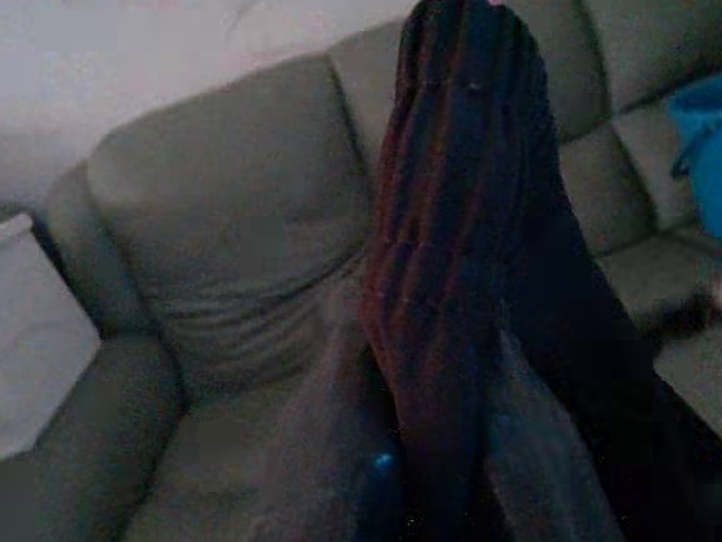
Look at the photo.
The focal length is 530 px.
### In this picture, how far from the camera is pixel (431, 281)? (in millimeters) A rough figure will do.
Roughly 61mm.

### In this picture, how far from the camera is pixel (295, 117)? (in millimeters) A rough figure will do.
Roughly 977mm.

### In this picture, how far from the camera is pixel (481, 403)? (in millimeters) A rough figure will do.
Roughly 60mm.

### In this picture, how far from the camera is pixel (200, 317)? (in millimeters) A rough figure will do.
Roughly 966mm.

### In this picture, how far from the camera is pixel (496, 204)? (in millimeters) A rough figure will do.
Roughly 64mm.

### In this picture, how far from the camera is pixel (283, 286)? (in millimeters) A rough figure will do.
Roughly 971mm.

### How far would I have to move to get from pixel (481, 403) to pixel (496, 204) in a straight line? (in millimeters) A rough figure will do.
They're about 24mm apart.

